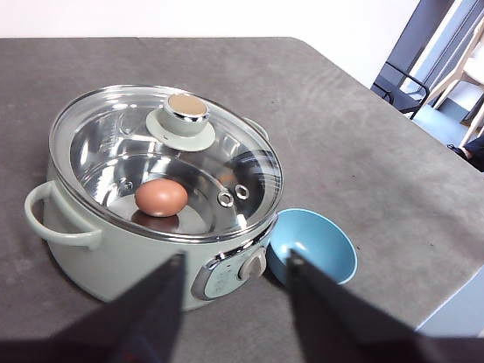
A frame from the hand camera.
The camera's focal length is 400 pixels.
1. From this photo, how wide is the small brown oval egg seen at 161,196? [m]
About 0.06 m.
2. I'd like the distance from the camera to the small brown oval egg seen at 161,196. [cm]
About 46 cm.
